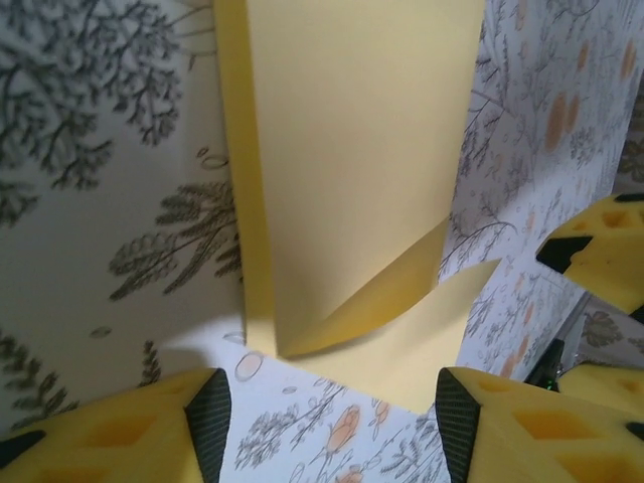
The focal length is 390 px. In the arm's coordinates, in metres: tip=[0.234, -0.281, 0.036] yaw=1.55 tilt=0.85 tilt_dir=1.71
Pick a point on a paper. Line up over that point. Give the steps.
Paper: at (352, 151)
Spot straight below the gripper: (279, 354)
Offset right in the picture ~ 0.027 m
Offset up in the picture ~ 0.052 m
Picture right, in the arm's axes = (cos(yaw), sin(yaw)) = (cos(1.55), sin(1.55)) = (0.021, 1.000)
Picture up, in the arm's axes = (-sin(yaw), cos(yaw)) = (-1.000, 0.021)
Move = offset right * picture right + offset up * picture up = 0.027 * (0.021, 1.000) + 0.052 * (-1.000, 0.021) = (-0.051, 0.028) m
Goal = tip + move = (0.234, -0.281) + (-0.051, 0.028) = (0.183, -0.253) m
Length of the move = sqrt((-0.051)**2 + 0.028**2) = 0.058 m
Lined up to begin with (within 0.02 m)? 0.058 >= 0.02, so no
